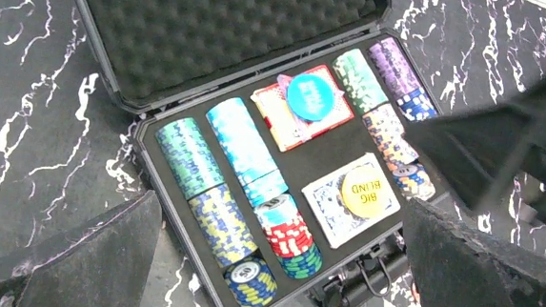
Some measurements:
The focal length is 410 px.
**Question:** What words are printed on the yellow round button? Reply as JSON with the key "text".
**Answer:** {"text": "BIG BLIND"}

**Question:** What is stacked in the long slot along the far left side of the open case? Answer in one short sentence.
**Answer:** It is a row of poker chips.

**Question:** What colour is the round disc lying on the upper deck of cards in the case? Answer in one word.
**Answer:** Blue

**Question:** How far into the scene is the red deck seen at (275,116), counting from the camera, in cm? Digits only.
**Answer:** 40.9

